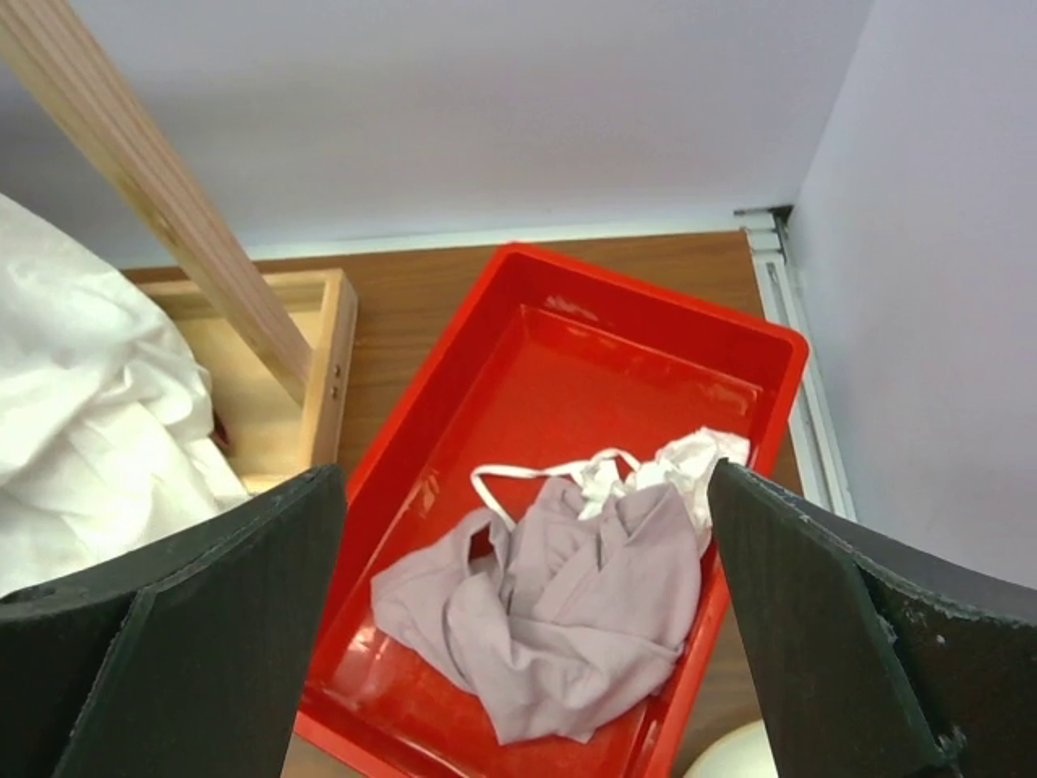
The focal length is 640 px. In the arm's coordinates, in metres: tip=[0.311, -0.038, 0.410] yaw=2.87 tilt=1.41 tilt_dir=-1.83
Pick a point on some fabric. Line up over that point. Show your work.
Fabric: at (563, 628)
Spot straight below the gripper: (575, 671)
Offset right in the image ≈ -0.008 m
Offset up in the image ≈ 0.028 m
Image right, in the arm's axes = (cos(yaw), sin(yaw)) = (cos(2.87), sin(2.87)) = (-0.963, 0.268)
Image up, in the arm's axes = (-sin(yaw), cos(yaw)) = (-0.268, -0.963)
Move = offset right * image right + offset up * image up = -0.008 * (-0.963, 0.268) + 0.028 * (-0.268, -0.963) = (0.000, -0.029) m
Target = tip + move = (0.311, -0.038) + (0.000, -0.029) = (0.311, -0.067) m
Distance to move = sqrt(0.000^2 + (-0.029)^2) = 0.029 m
Lined up before moving (within 0.02 m)? 0.029 >= 0.02, so no
